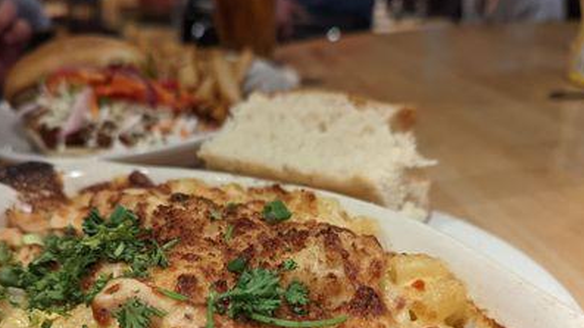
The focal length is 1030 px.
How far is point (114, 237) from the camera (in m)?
0.369
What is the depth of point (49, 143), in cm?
56.2
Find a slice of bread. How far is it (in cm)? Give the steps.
Location: (325, 147)
Edges: (222, 127), (434, 162)
Size in pixels = sqrt((434 - 222)**2 + (162 - 127)**2) = 215 px
Real size ~ 10.0 cm
Distance = focal length * real size / size in pixels = 1030 * 10.0 / 215 = 47.9 cm
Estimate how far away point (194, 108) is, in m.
0.596
